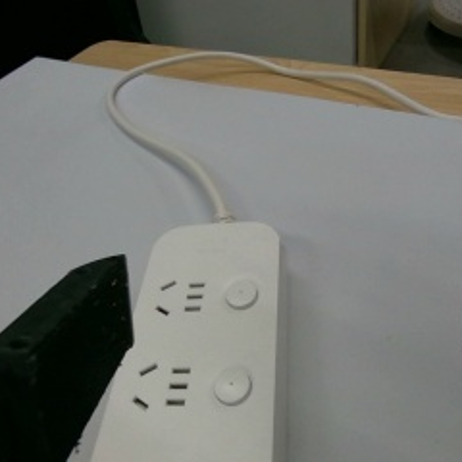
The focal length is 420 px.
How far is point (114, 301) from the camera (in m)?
0.083
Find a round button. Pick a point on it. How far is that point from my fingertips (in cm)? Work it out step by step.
Where the fingertips would meet: pixel (296, 255), depth ≈ 11.2 cm
Round button: pixel (233, 382), depth ≈ 15.7 cm
Forward = object depth - fingertip depth = 15.7 - 11.2 = 4.5 cm
Right of the fingertips ≈ -2.0 cm
Down from the fingertips ≈ 5.1 cm
Straight-line distance = √(forward² + right² + down²) = √(4.5² + (-2.0)² + 5.1²) = 7.1 cm
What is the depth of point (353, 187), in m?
0.265
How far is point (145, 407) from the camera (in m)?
0.157
